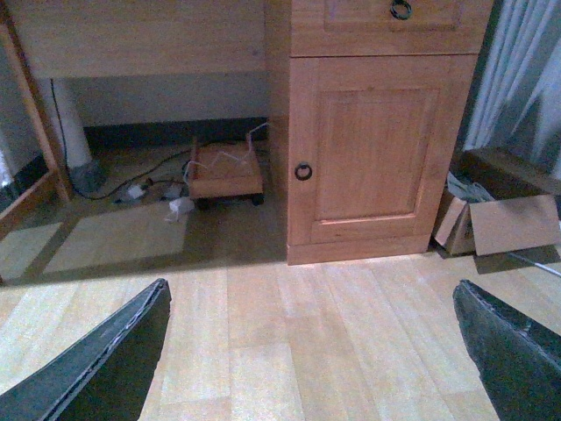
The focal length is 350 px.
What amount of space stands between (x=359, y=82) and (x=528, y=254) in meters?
0.70

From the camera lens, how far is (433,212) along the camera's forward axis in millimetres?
917

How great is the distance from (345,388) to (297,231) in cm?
37.9

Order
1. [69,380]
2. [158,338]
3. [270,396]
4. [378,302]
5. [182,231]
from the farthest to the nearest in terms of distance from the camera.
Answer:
1. [182,231]
2. [378,302]
3. [270,396]
4. [158,338]
5. [69,380]

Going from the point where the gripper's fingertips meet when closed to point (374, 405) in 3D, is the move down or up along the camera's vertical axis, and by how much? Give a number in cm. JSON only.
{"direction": "down", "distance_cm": 32.3}

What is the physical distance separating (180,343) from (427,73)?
0.80 metres

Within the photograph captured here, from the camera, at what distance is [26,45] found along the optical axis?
1.07 meters

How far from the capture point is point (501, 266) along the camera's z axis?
0.95 metres

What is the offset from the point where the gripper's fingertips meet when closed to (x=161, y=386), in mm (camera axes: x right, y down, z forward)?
(-237, 307, 565)

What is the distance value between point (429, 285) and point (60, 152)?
4.449 feet

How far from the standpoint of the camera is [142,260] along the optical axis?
1024 millimetres

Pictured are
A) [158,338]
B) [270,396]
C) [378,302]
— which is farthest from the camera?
[378,302]

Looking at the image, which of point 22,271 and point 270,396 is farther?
point 22,271

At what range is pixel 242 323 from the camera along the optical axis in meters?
0.80

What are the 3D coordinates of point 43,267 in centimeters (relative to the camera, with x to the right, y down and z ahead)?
(-68.9, 15.5, 100.4)

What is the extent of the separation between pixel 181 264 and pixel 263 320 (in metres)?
0.33

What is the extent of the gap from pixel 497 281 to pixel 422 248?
19.9 centimetres

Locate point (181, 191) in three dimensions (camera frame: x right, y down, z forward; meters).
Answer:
(-0.393, -0.091, 1.388)

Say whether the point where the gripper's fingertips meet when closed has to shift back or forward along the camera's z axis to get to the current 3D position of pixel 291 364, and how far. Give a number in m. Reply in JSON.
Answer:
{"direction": "forward", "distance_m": 0.605}

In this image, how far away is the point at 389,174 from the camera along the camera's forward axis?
0.86 m

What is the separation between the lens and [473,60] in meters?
0.75

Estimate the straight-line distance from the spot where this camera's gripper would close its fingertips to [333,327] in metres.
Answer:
0.73

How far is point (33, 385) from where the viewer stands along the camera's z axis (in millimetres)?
63

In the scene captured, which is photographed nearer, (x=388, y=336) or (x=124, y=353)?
(x=124, y=353)

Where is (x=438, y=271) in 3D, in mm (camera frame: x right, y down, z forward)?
(428, 154, 942)

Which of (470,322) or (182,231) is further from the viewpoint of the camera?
(182,231)

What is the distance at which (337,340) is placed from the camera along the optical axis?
75.6 cm
